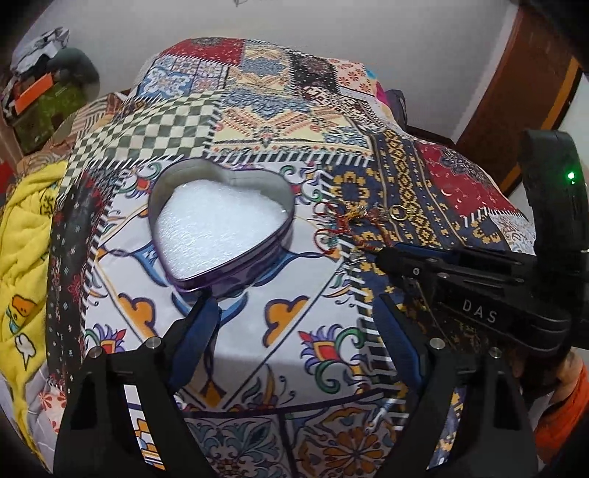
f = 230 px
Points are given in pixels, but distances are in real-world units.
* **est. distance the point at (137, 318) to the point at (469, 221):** 0.306 m
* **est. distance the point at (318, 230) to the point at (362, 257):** 0.040 m
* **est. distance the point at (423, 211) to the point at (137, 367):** 0.272 m
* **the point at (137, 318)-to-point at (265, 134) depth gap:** 0.104 m
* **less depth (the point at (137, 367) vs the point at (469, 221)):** the point at (137, 367)
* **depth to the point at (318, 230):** 0.178 m
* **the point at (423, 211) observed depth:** 0.224 m
